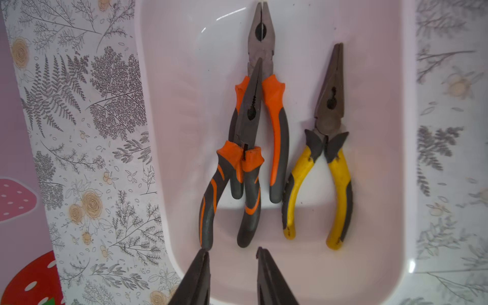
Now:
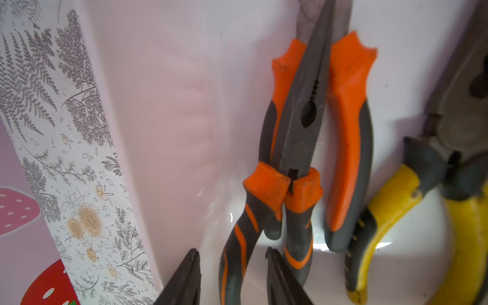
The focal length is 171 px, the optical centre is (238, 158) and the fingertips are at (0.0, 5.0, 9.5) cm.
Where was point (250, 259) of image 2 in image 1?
[218, 198]
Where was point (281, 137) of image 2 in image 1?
[238, 125]
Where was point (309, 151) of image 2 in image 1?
[253, 134]
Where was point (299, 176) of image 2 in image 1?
[248, 148]
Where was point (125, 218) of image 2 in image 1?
[125, 199]
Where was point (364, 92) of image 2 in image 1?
[281, 104]
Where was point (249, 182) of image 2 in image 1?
[219, 150]
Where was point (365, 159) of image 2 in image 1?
[284, 141]
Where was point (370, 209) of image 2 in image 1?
[291, 172]
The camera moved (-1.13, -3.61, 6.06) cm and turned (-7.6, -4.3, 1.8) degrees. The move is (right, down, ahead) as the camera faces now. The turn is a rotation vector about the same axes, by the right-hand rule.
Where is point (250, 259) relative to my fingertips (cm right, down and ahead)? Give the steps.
Same point in image 1: (218, 198)
Lens distortion: small
Corrected for the turn = (218, 198) rotated by (7.6, 4.3, -1.8) degrees = (232, 175)
Shift in y = 175 - 259 = -84 px
Pixels from centre = 175 - 158 = 17 px
Depth = (focal length · move down - pixels from centre · move ahead) / shift = (171 · (-3.61) - 17 · 6.06) / (-84) = (-617.31 - 103.02) / (-84) = -720.33 / (-84) = 8.6 cm
Right of the camera ≈ 0.6 cm
Down from the camera ≈ 4.7 cm
Offset = (right, down, depth) - fingertips = (0.6, 4.7, 8.6) - (0.0, 5.0, 9.5) = (0.6, -0.3, -0.9) cm
Between the fingers? yes
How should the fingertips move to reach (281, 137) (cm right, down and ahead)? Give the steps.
Same point in image 1: (238, 125)
Lens distortion: small, but non-square pixels can throw off triangulation
Depth ≈ 8.2 cm
Right of the camera = (x - centre x) · depth / focal length = (281 - 238) · 8.2 / 171 = 2.1 cm
Down from the camera = (y - centre y) · depth / focal length = (137 - 158) · 8.2 / 171 = -1.0 cm
Offset = (right, down, depth) - fingertips = (2.1, -1.0, 8.2) - (0.0, 5.0, 9.5) = (2.1, -6.0, -1.3) cm
Between the fingers? no
